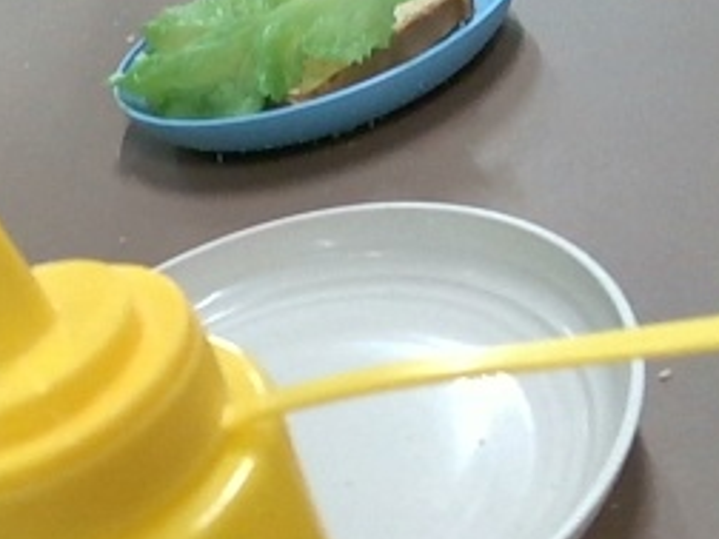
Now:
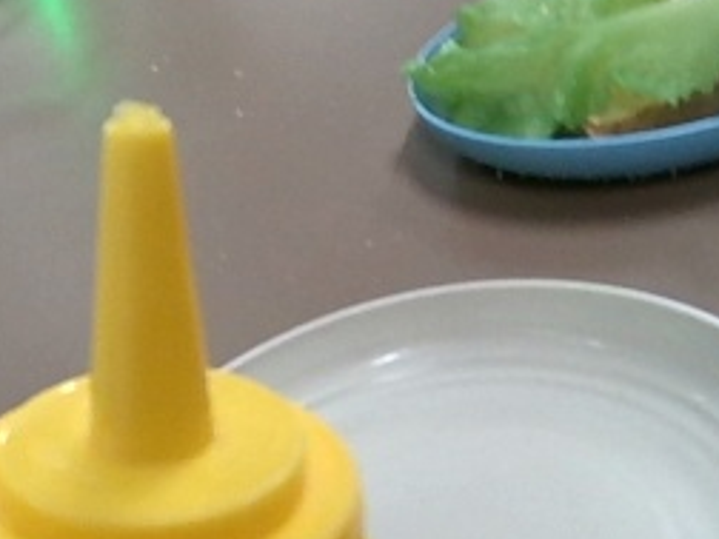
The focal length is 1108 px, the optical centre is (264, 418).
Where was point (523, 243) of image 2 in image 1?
[262, 206]
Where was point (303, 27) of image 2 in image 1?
out of view
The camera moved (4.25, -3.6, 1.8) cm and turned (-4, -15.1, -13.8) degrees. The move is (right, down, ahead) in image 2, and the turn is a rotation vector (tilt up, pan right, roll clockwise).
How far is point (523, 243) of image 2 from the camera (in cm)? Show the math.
Match in image 1: (262, 206)
Lens distortion: small
Without the rotation = (262, 206) rotated by (4, 15.1, 13.8) degrees = (625, 157)
Disparity in x = 625 - 523 = 102 px
Pixels from centre = 625 - 264 = 361 px
Depth = (focal length * move right - pixels from centre * move ahead) / disparity = (1108 * 4.25 - 361 * 1.8) / 102 = (4709 - 649.8) / 102 = 4059.2 / 102 = 39.8 cm
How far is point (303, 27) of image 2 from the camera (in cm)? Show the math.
Match in image 1: out of view, so can't triangulate
Depth ~ 67.0 cm
